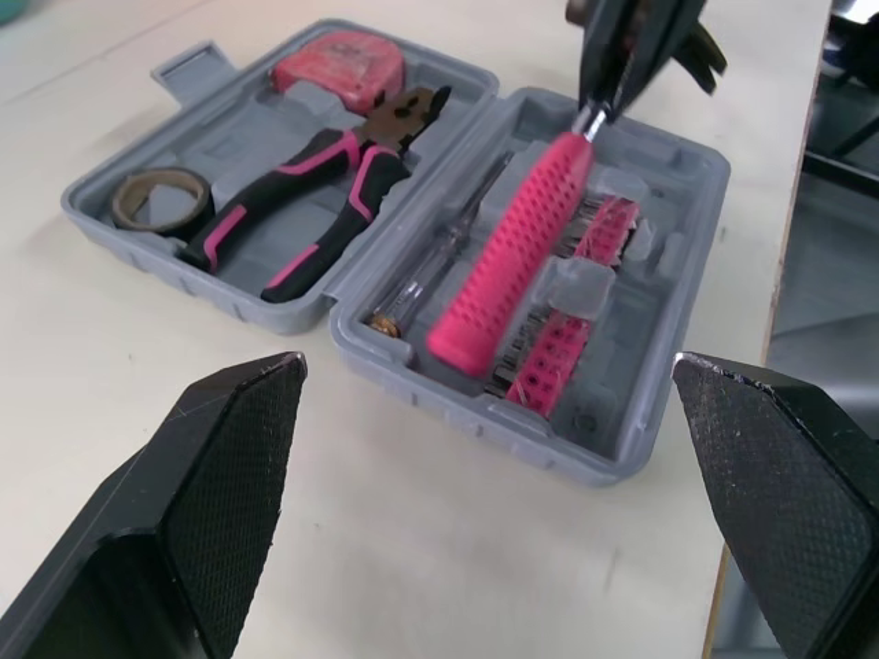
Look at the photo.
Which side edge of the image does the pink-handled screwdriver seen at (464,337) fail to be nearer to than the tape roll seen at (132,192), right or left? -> Left.
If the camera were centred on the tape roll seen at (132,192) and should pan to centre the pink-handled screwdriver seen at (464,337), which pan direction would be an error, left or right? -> Left.
